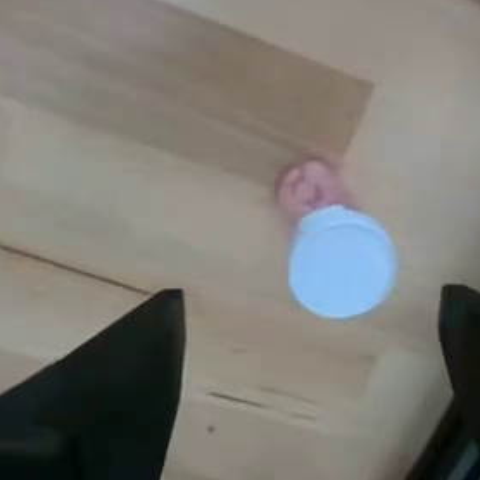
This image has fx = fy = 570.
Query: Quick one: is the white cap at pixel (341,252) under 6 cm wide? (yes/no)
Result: Yes
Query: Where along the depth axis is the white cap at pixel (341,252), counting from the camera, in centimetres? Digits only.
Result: 13.6
